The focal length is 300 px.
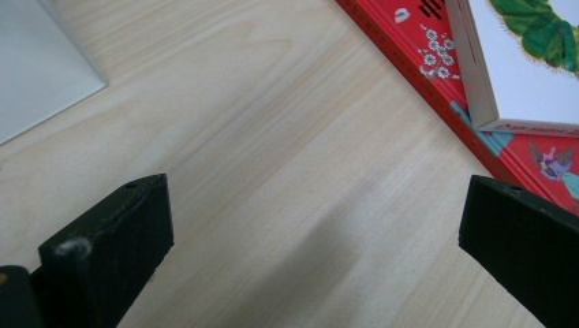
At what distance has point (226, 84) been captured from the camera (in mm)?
144

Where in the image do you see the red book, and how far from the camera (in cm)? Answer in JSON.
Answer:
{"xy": [546, 164], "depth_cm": 15.7}

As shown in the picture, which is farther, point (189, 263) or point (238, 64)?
point (238, 64)

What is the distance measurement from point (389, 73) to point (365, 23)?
3.2 centimetres

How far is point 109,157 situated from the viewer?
0.123 m

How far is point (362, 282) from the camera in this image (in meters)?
0.129

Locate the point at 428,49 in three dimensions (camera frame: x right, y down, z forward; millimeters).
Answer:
(78, -64, 164)

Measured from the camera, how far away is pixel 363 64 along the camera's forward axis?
16.5 centimetres

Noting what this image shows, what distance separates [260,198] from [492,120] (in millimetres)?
119

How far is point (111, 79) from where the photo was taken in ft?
0.436

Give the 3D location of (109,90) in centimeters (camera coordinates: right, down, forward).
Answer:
(-8.0, -3.2, 13.1)

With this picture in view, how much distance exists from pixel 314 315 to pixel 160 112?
4.34 inches

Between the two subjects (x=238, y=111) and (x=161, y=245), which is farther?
(x=238, y=111)

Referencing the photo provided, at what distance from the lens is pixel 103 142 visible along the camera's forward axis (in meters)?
0.124

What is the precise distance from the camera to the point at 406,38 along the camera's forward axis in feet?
0.537

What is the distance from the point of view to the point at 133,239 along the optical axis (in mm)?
65

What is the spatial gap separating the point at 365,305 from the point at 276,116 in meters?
0.094
